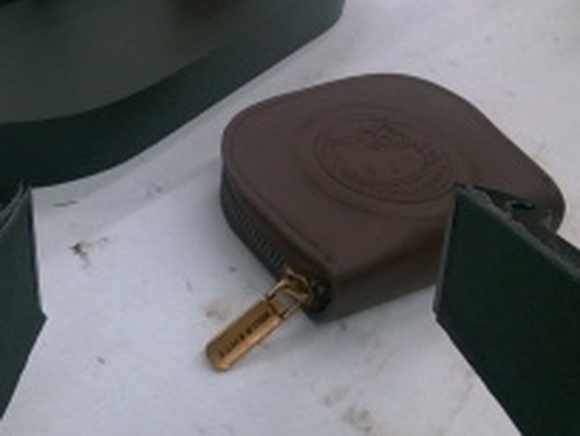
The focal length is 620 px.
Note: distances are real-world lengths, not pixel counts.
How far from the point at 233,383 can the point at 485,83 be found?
219 mm

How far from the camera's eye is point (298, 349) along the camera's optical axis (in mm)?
189

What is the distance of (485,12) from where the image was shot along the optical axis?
0.388 metres

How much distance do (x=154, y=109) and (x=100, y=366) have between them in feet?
0.345

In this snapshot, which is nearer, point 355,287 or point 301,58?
point 355,287

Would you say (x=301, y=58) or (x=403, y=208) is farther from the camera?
(x=301, y=58)

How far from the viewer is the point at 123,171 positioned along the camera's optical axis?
23.0 cm

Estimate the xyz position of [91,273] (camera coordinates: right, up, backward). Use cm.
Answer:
(-6.5, -1.8, -19.3)

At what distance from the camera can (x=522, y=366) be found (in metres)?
0.091

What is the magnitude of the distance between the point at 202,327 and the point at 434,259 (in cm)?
7.5

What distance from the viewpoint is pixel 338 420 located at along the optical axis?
0.175 m

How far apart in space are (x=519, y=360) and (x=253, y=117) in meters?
0.152

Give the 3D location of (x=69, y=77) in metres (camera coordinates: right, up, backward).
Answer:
(-0.101, 0.064, -0.268)

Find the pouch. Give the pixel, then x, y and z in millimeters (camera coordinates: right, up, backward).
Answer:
(391, 182), at (32, 12, -211)

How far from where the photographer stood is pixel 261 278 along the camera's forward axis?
0.674 feet

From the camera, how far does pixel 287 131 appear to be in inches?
8.74

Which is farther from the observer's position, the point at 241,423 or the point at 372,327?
the point at 372,327

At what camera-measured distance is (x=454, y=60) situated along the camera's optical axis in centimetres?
33.9
